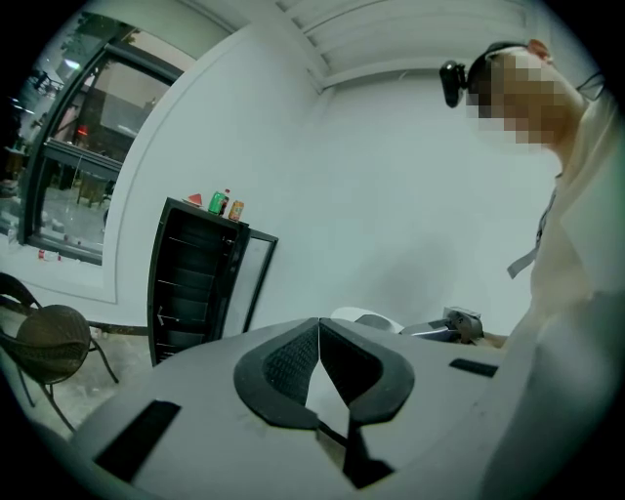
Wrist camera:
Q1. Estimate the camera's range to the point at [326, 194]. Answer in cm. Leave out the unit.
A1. 90.6

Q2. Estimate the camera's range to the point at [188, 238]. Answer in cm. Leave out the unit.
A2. 67.8

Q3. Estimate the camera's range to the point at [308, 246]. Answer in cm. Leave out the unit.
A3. 90.2

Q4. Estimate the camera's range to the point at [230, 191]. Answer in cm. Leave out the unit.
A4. 86.6

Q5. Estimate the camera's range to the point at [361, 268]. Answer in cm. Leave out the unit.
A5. 70.8

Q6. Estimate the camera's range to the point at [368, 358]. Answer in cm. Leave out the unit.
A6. 6.1

